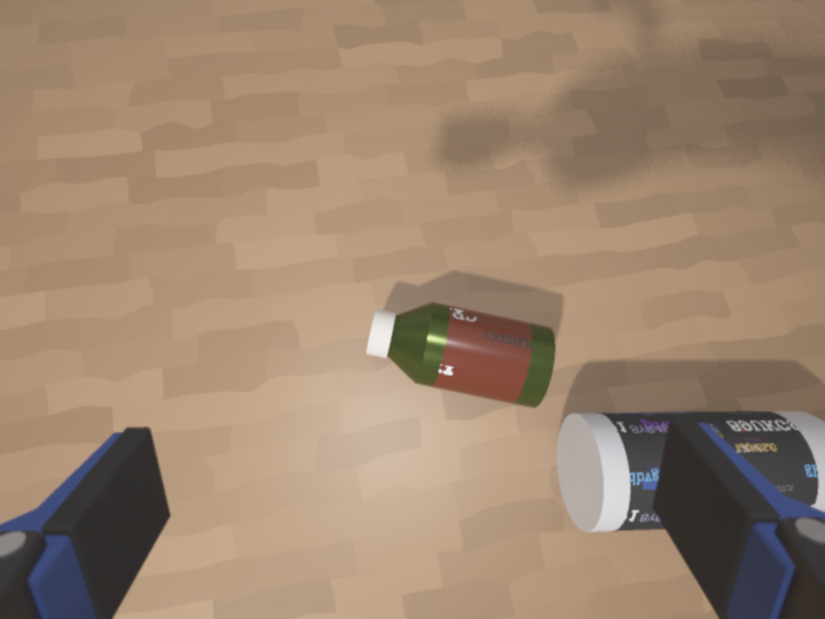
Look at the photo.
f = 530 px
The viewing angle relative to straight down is 18 degrees.
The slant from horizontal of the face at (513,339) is 15 degrees.
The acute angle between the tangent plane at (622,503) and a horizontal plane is 31 degrees.
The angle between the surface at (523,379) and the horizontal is 36 degrees.
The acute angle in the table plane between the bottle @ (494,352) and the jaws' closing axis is 12 degrees.
